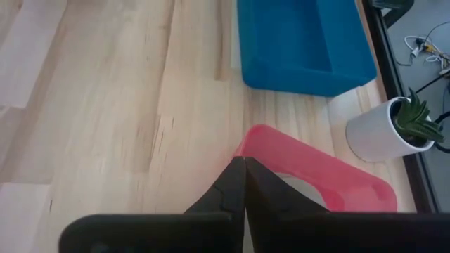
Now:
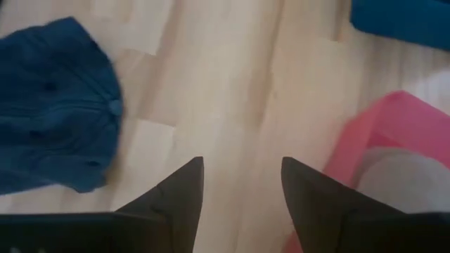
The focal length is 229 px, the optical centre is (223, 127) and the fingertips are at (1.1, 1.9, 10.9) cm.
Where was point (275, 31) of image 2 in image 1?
[161, 73]
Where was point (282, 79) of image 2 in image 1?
[169, 119]
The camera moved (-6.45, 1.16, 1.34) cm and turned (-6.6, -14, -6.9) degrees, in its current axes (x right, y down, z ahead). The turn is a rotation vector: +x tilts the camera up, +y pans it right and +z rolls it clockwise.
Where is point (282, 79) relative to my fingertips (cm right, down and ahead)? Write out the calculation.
Same point in image 1: (169, 119)
Lens distortion: small
Corrected for the turn = (169, 119) rotated by (6.6, 14, 6.9) degrees = (228, 90)
Disparity in x = 228 − 282 = -54 px
Pixels from centre = 228 − 223 = 5 px
Depth = (focal length × move right − pixels from centre × move ahead) / disparity = (229 × (-6.45) − 5 × 1.34) / (-54) = (-1477.05 − 6.7) / (-54) = -1483.75 / (-54) = 27.5 cm
Right of the camera = (x − centre x) × depth / focal length = (282 − 223) × 27.5 / 229 = 7.1 cm
Down from the camera = (y − centre y) × depth / focal length = (79 − 127) × 27.5 / 229 = -5.8 cm
From the fingertips = (right, down, depth) − fingertips = (7.1, -5.8, 27.5) − (1.1, 1.9, 10.9) = (6.0, -7.7, 16.6) cm
Would closing now pinch that exact spot? no
